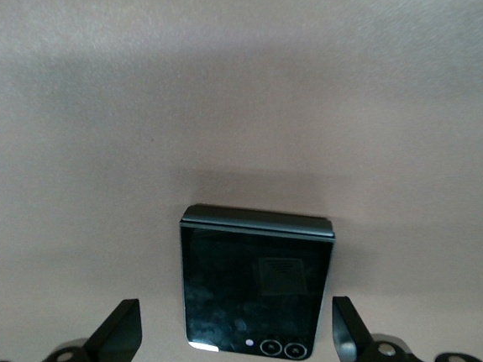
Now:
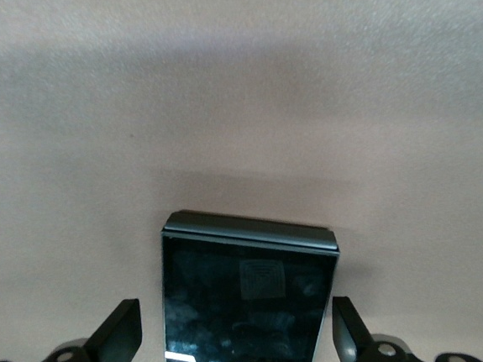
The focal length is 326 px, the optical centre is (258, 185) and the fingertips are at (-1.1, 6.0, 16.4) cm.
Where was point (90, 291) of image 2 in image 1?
[119, 276]
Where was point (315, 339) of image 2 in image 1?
[316, 317]
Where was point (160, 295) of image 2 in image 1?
[179, 279]
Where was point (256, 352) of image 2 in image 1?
[265, 329]
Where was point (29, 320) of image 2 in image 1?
[68, 301]
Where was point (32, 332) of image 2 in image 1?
[70, 312]
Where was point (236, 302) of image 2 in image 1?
[246, 284]
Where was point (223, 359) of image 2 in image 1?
[237, 335]
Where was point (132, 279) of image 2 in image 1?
[155, 265]
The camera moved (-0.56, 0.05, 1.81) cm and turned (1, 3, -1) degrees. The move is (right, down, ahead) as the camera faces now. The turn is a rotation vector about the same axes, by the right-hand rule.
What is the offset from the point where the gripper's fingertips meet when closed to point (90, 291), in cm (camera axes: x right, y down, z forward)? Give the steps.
Same point in image 1: (119, 276)
Lens distortion: small
Corrected for the turn = (119, 276) rotated by (-1, -3, 1) degrees = (96, 282)
Disparity in y = 282 - 291 = -9 px, too small to triangulate
Depth by eye ~ 16.1 cm
Right of the camera = (x - centre x) * depth / focal length = (90 - 258) * 16.1 / 326 = -8.3 cm
Down from the camera = (y - centre y) * depth / focal length = (291 - 185) * 16.1 / 326 = 5.2 cm
From the fingertips = (right, down, depth) - fingertips = (-8.3, 5.2, 16.1) - (-1.1, 6.0, 16.4) = (-7.2, -0.8, -0.3) cm
Between the fingers? no
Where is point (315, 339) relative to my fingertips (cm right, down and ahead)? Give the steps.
Same point in image 1: (316, 317)
Lens distortion: small
Corrected for the turn = (316, 317) rotated by (-1, -3, 1) degrees = (297, 323)
Disparity in x = 297 - 315 = -18 px
Pixels from centre = 297 - 258 = 39 px
Depth = (focal length * move right - pixels from centre * move ahead) / disparity = (326 * (-0.56) - 39 * 1.81) / (-18) = (-182.56 - 70.59) / (-18) = -253.15 / (-18) = 14.1 cm
Right of the camera = (x - centre x) * depth / focal length = (315 - 258) * 14.1 / 326 = 2.5 cm
Down from the camera = (y - centre y) * depth / focal length = (339 - 185) * 14.1 / 326 = 6.7 cm
From the fingertips = (right, down, depth) - fingertips = (2.5, 6.7, 14.1) - (-1.1, 6.0, 16.4) = (3.6, 0.7, -2.3) cm
Between the fingers? maybe
